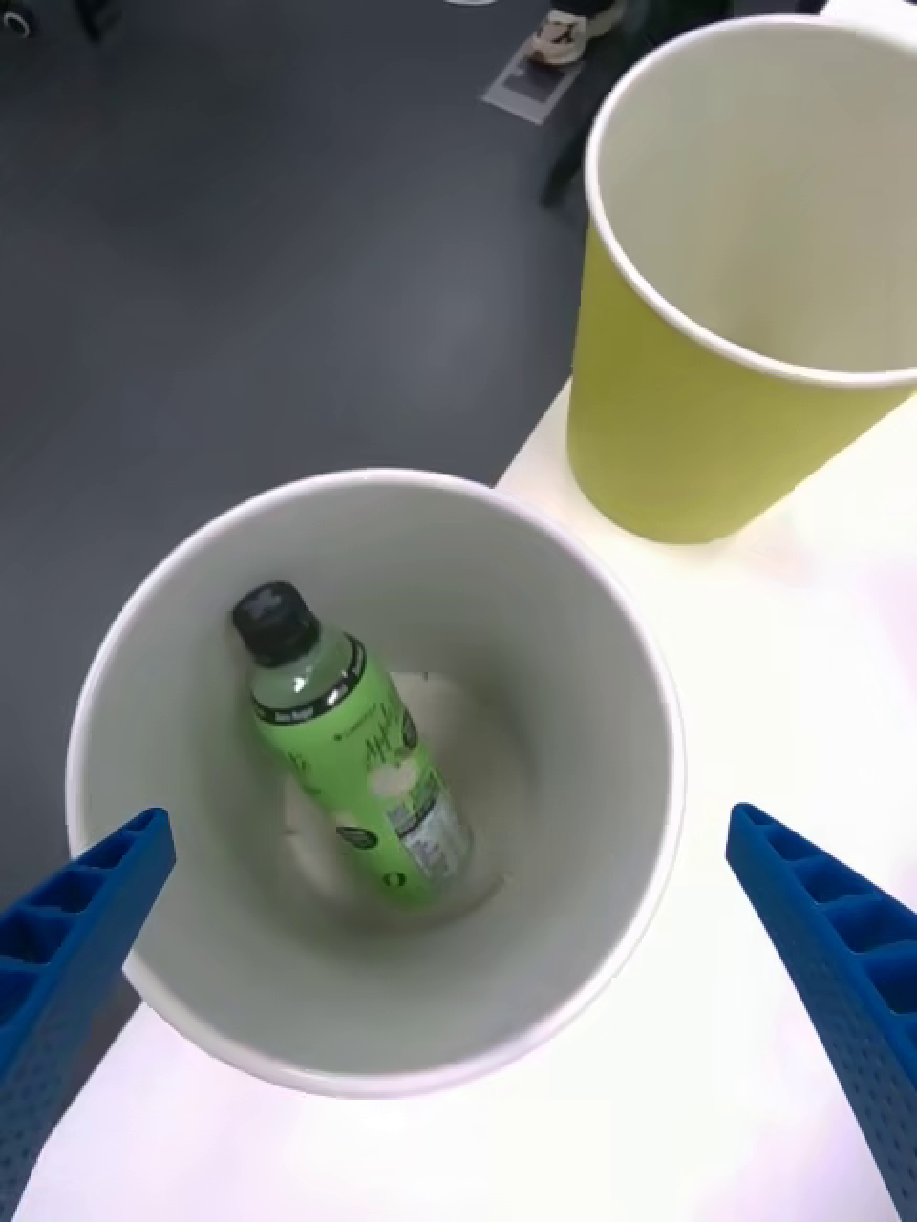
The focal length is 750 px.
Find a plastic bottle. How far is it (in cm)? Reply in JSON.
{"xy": [352, 774], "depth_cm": 33.0}
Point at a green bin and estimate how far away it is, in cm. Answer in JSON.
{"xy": [669, 442], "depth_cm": 38.9}
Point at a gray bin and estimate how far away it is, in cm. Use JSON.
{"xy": [612, 917], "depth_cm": 25.2}
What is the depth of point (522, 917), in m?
0.353
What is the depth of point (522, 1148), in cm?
41.5
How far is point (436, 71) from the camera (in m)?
1.713
